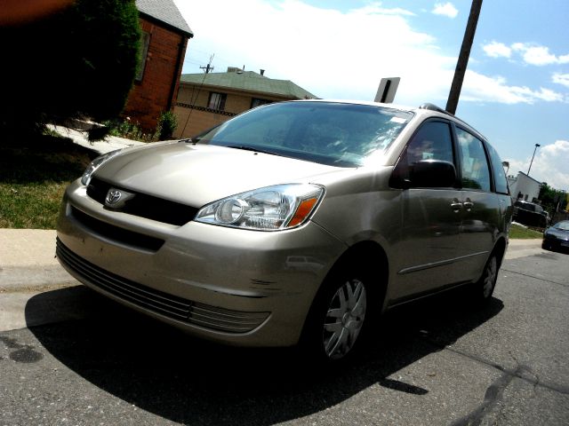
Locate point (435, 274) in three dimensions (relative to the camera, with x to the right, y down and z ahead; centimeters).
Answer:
(120, 49, 419)

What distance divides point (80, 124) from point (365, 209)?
24.3ft

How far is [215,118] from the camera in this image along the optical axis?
115 ft

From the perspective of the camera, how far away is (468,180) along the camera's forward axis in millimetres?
4727

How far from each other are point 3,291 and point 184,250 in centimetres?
180

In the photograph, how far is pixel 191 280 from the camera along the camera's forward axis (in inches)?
102

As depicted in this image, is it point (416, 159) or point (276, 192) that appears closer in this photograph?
point (276, 192)

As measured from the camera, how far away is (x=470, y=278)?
523cm

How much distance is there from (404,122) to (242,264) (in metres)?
1.91

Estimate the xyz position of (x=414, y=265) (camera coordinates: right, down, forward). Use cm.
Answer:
(94, 38, 377)

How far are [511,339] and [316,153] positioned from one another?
296 cm

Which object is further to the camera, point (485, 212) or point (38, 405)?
point (485, 212)

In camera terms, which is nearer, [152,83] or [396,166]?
[396,166]

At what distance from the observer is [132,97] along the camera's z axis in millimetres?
16922

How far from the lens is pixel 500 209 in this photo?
5.59 m

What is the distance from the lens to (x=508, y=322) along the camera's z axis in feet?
18.8

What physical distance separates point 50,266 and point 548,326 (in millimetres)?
5237

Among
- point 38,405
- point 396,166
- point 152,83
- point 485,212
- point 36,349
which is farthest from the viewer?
point 152,83

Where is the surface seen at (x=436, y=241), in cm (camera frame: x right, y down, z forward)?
(116, 22, 400)

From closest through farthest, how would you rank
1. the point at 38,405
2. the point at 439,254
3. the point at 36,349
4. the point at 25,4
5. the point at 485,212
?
the point at 38,405
the point at 36,349
the point at 439,254
the point at 485,212
the point at 25,4

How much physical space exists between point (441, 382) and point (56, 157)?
6.43m

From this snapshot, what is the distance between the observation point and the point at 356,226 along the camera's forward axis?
303cm

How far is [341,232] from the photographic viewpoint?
291 centimetres
